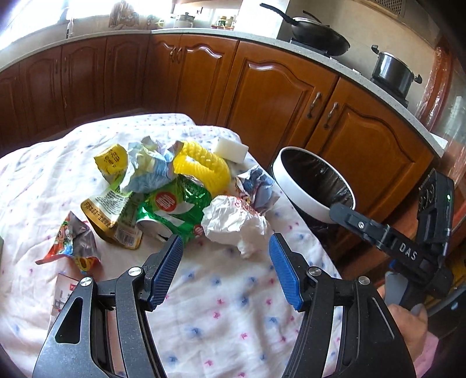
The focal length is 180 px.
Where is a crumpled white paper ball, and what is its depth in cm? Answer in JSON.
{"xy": [233, 222], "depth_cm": 15.5}
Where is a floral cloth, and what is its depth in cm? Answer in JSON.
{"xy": [221, 314], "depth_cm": 14.5}
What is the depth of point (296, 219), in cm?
25.5
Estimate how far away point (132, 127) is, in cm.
43.6
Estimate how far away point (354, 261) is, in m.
0.636
